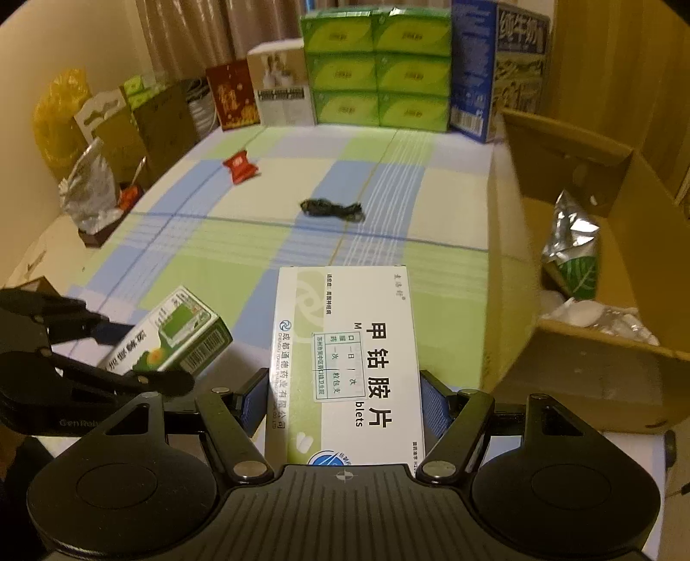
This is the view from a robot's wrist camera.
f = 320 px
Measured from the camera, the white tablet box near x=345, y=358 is 5 inches away.
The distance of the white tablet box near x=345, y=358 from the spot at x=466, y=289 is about 9 inches.
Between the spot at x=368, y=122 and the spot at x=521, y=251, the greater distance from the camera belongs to the spot at x=368, y=122.
